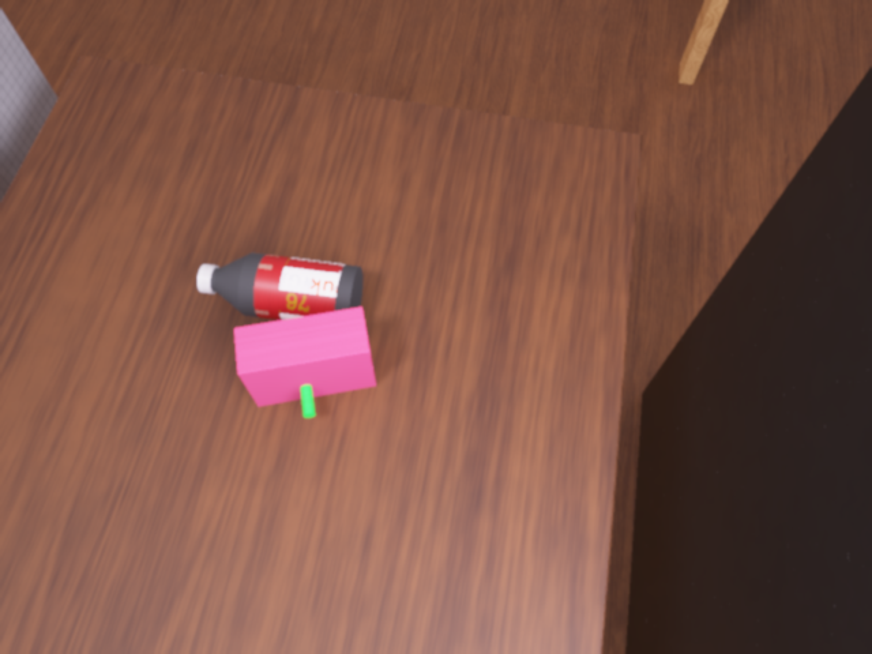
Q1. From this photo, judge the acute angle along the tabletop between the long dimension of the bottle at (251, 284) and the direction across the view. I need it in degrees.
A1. 8

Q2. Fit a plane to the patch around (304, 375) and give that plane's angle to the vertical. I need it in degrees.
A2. 0

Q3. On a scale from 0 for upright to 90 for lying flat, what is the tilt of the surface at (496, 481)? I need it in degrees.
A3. 90

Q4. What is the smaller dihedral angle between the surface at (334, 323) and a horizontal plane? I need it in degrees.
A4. 0

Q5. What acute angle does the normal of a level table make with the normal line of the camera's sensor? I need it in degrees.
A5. 26

